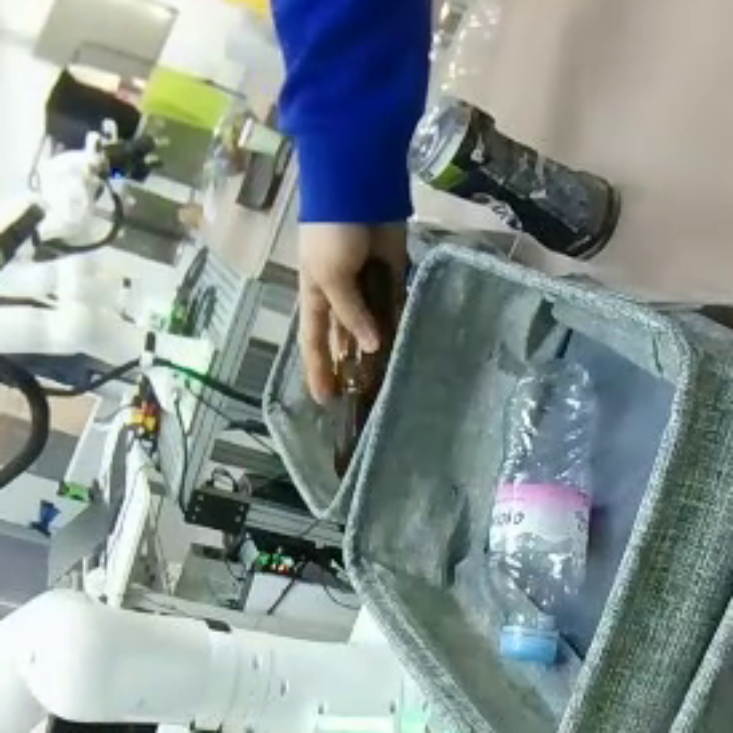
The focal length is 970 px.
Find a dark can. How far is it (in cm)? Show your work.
Position in the image: (547, 199)
Edge pixels: (418, 127), (611, 231)
Apparent size = √((611 - 418)² + (231 - 127)²) = 219 px
True size ≈ 14.1 cm
Depth = focal length × true size / apparent size = 970 × 14.1 / 219 = 62.5 cm
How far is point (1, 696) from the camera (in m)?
0.777
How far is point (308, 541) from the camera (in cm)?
252.4
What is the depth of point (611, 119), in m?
0.647
